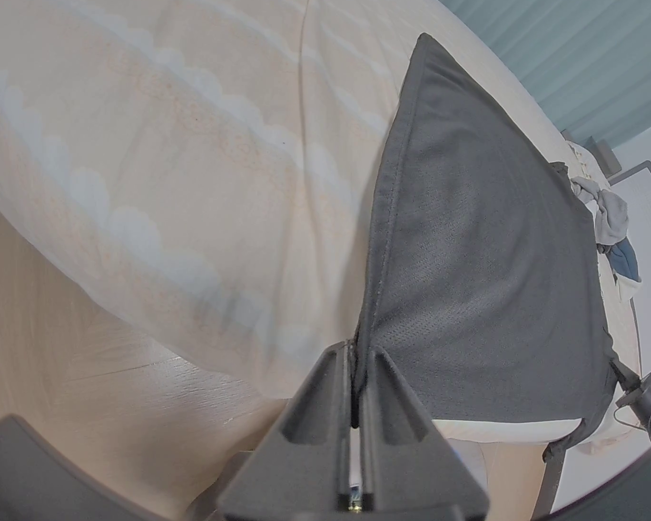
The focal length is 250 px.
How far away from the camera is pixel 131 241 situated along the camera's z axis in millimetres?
83

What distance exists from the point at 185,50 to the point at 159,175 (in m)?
0.085

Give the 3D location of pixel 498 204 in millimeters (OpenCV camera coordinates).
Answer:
(159, -48, 190)

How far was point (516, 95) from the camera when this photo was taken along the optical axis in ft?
1.683

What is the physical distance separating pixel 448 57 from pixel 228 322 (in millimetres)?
402

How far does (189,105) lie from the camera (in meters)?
0.097

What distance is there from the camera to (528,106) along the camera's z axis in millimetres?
572

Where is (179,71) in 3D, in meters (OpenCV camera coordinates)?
(-0.081, -0.096, 0.097)

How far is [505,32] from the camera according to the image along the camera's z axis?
79.2cm

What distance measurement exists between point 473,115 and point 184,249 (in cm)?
30.5

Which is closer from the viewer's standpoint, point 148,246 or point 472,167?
point 148,246

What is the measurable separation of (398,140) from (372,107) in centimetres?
3.6

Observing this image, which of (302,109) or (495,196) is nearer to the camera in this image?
(302,109)

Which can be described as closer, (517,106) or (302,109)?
(302,109)

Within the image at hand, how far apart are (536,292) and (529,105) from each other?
887mm

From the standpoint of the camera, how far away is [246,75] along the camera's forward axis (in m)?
0.115

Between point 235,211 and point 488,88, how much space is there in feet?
1.743

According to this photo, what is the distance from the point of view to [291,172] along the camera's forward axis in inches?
4.50

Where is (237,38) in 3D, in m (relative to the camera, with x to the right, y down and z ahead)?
(-0.063, -0.142, 0.119)

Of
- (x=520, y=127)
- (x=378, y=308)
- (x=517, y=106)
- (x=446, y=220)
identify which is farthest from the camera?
(x=517, y=106)

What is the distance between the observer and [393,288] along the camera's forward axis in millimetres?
122

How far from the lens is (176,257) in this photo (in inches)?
3.49

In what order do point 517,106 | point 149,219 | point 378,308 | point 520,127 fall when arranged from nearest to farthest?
point 149,219
point 378,308
point 520,127
point 517,106
